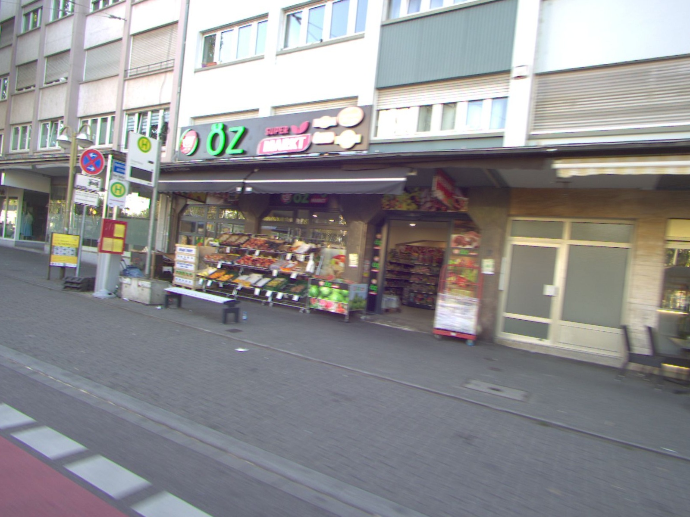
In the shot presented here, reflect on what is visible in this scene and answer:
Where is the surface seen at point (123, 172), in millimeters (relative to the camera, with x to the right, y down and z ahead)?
(-5351, -1992, 10250)

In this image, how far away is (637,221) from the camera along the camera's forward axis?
809 cm

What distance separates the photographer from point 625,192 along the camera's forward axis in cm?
807

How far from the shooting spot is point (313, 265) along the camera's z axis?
1050 cm

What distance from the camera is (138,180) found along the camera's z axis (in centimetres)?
947

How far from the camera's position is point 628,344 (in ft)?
22.4

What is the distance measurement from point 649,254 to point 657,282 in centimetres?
50

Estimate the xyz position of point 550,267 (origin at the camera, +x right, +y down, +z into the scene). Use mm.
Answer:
(4195, 173, 8790)

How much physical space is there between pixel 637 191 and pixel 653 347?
2746 mm

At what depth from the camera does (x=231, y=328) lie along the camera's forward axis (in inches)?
316

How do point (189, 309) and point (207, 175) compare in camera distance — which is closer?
point (189, 309)

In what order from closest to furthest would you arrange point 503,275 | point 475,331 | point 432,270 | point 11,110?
point 475,331 < point 503,275 < point 432,270 < point 11,110

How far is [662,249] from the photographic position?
25.4ft

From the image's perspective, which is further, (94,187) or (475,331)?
(94,187)

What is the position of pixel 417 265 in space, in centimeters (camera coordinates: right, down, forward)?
(250, 24, 1482)

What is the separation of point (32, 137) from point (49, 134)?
996mm

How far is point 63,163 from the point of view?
1416 centimetres

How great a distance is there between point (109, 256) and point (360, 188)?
597 centimetres

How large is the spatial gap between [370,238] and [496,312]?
3557 mm

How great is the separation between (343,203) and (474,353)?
16.6 ft

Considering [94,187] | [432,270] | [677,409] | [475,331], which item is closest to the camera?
[677,409]

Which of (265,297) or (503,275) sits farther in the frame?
(265,297)

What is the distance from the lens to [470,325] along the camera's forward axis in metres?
8.53
